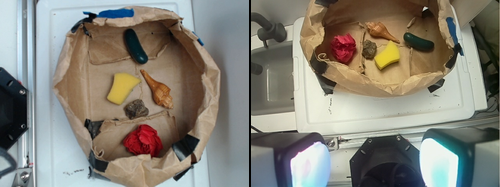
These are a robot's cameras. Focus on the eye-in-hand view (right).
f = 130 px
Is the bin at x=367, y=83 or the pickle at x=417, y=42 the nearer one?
the bin
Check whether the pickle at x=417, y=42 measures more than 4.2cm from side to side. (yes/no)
no
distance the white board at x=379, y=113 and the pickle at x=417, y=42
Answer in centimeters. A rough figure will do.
approximately 17cm
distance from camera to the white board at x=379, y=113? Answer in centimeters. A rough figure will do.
approximately 28cm
